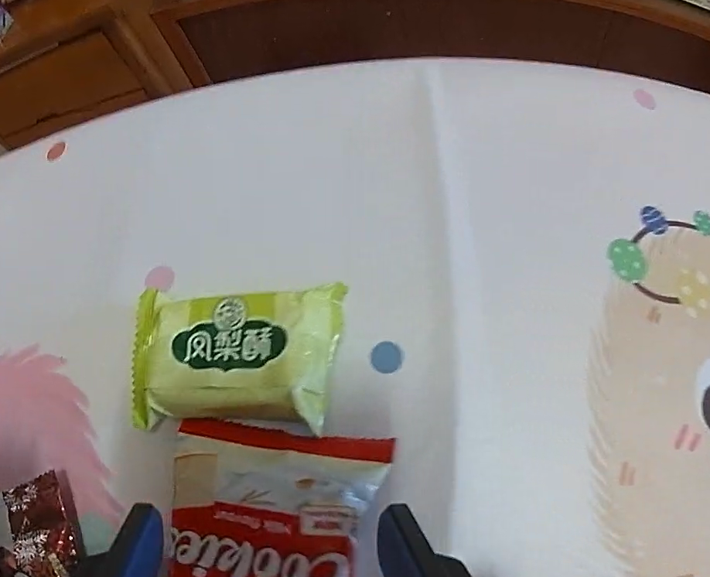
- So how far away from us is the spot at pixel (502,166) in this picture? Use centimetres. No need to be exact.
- 17 centimetres
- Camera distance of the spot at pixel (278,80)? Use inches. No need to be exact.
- 8 inches
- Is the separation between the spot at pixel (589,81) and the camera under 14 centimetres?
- no
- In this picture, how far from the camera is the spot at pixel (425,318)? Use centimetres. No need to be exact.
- 15 centimetres
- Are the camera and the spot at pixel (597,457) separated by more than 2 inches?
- yes
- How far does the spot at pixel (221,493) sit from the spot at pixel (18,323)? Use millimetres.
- 130 millimetres
